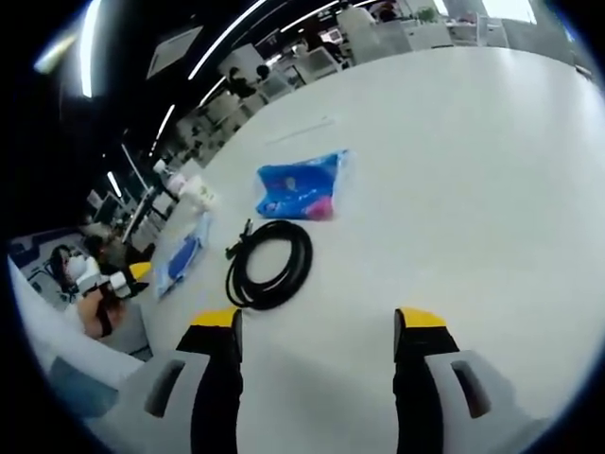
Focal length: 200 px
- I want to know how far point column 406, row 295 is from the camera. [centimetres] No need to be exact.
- It's 13 cm away.
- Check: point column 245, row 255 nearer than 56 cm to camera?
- yes
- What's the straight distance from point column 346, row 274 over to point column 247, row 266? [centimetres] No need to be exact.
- ~13 cm
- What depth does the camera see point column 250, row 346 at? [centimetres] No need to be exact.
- 16 cm or so.
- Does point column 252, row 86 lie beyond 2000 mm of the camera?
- yes
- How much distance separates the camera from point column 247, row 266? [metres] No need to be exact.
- It's about 0.24 m away.
